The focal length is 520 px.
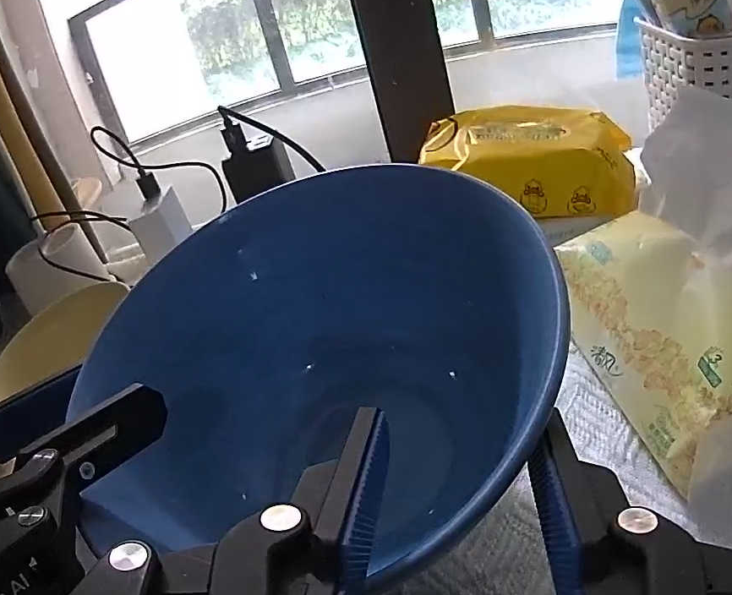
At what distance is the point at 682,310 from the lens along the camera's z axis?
16.3cm

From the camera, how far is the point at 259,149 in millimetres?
329

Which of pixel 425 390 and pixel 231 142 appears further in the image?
pixel 231 142

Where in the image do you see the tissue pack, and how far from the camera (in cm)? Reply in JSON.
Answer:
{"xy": [699, 347], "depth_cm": 15.1}

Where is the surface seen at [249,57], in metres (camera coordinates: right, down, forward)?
(-0.465, -0.886, 1.778)

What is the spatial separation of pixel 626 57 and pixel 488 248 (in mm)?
271

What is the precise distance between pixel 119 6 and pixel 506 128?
76.75 inches

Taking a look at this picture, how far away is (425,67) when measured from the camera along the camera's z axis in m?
0.434

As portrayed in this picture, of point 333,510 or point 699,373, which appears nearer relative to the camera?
point 333,510

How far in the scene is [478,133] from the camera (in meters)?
0.305

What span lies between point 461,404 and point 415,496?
3.7cm

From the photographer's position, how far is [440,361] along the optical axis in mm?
193

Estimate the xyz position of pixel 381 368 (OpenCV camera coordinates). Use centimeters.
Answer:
(0.6, 2.9, 20.9)

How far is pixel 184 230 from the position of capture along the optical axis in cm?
36.6

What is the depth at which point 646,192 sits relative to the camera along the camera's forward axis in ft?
0.676

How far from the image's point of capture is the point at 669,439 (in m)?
0.151

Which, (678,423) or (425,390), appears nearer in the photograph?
(678,423)

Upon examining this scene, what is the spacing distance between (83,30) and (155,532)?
212.3 cm
